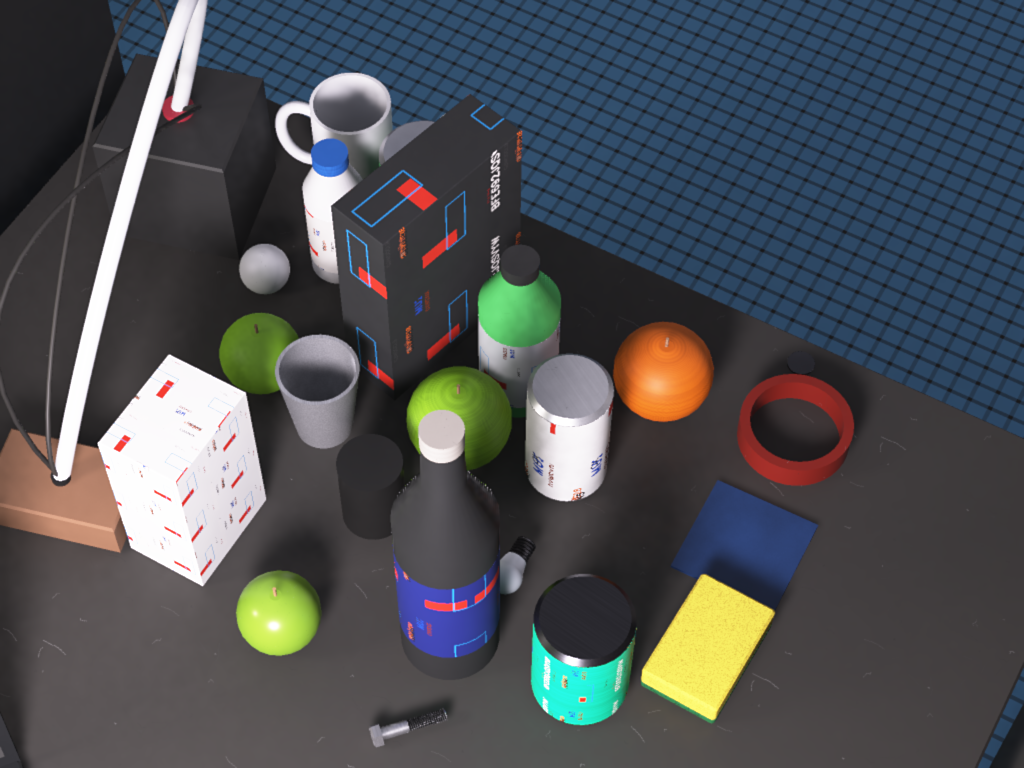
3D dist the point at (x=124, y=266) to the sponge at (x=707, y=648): 2.0 feet
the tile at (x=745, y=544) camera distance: 5.2 feet
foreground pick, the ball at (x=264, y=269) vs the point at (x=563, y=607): the point at (x=563, y=607)
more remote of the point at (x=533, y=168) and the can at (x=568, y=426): the point at (x=533, y=168)
